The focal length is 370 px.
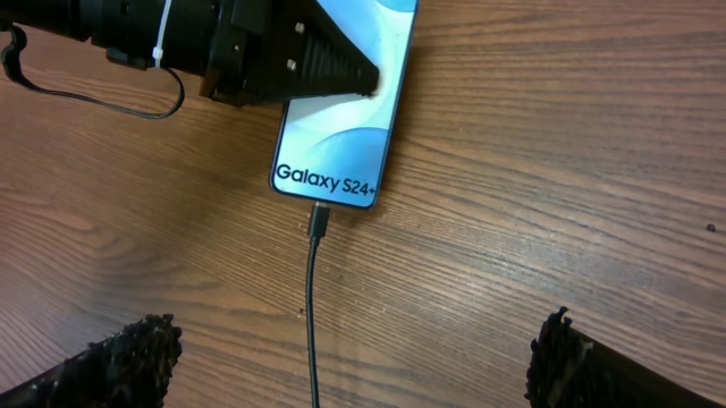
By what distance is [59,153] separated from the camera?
0.45 meters

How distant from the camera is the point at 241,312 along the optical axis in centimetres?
30.5

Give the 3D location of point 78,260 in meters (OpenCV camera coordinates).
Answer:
(-0.302, 0.062, 0.391)

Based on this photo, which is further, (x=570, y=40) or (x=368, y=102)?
(x=570, y=40)

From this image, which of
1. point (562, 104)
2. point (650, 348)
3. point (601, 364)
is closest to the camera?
point (601, 364)

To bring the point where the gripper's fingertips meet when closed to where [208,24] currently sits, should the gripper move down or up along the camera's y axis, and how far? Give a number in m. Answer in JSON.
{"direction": "up", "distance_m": 0.121}

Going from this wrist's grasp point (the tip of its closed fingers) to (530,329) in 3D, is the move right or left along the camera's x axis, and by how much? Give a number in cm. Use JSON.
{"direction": "right", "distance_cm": 10.8}

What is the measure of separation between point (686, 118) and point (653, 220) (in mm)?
71

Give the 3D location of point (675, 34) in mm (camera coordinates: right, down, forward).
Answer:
(214, -114, 248)

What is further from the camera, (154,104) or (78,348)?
(154,104)

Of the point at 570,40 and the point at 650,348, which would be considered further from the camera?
the point at 570,40

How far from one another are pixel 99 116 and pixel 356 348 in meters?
0.42

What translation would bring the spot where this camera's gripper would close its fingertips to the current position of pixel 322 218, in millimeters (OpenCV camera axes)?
(-26, -24, 162)

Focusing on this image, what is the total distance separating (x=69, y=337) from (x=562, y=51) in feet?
1.69

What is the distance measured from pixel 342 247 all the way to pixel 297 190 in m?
0.07

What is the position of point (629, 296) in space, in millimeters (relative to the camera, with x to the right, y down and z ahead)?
(161, 56, 218)

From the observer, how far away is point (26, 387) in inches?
2.30

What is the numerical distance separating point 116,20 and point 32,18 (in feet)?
0.11

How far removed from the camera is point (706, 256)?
8.31 inches

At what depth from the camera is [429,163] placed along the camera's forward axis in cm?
28.3

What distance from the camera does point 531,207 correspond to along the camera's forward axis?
9.85 inches

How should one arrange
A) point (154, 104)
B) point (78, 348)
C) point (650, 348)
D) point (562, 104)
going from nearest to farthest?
point (650, 348)
point (562, 104)
point (78, 348)
point (154, 104)

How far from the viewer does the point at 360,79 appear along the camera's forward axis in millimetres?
234

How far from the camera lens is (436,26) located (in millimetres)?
314

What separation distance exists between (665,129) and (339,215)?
0.753ft

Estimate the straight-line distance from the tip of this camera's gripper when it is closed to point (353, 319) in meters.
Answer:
0.18

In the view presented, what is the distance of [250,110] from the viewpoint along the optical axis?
0.36m
